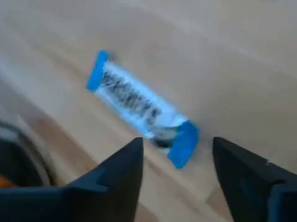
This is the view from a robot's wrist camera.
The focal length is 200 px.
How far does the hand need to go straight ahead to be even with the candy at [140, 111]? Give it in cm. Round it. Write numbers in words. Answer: three centimetres
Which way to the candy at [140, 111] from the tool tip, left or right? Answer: left
